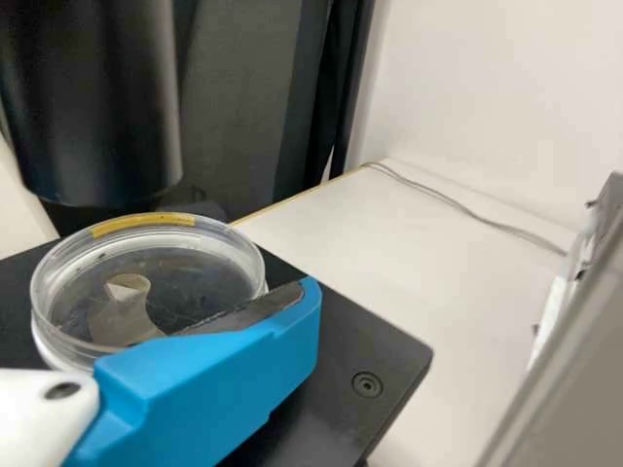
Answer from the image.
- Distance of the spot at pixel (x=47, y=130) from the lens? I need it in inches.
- 4.3 inches
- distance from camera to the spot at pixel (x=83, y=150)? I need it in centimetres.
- 11.3 centimetres
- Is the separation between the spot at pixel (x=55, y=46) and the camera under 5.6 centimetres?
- no
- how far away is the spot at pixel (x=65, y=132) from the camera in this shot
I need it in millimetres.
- 110 millimetres
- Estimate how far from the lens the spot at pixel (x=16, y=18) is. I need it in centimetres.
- 9.7 centimetres
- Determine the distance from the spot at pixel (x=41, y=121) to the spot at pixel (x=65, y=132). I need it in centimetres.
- 0.6 centimetres
